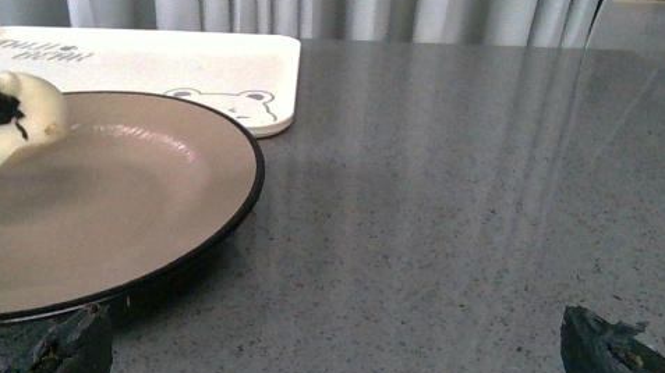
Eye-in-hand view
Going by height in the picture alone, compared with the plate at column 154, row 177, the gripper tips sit lower.
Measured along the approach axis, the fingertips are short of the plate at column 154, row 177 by 22.3 centimeters.
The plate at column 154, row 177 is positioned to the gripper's left.
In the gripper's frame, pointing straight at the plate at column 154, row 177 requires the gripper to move down.
